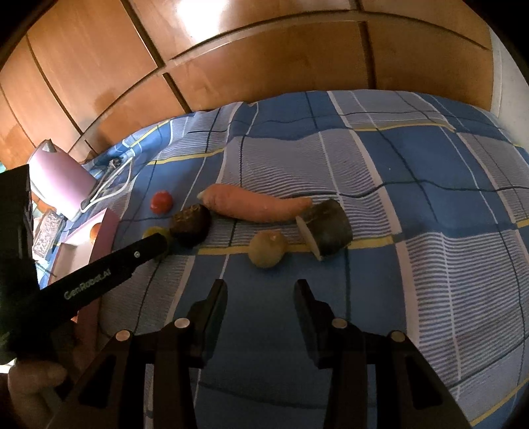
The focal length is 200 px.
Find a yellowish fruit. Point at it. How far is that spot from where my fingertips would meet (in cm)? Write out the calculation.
Where the fingertips would meet: at (261, 286), depth: about 12.9 cm
Yellowish fruit: at (268, 249), depth: about 13.5 cm
Ahead = object depth - fingertip depth = 13.5 - 12.9 = 0.6 cm
Right of the fingertips: about 0.4 cm
Down from the fingertips: about -2.4 cm
Straight-line distance = sqrt(ahead^2 + right^2 + down^2) = sqrt(0.6^2 + 0.4^2 + (-2.4)^2) = 2.5 cm
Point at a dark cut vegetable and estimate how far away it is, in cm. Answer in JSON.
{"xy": [326, 228], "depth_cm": 11.7}
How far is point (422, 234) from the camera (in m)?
0.11
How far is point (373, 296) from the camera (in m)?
0.11
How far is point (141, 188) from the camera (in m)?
0.28
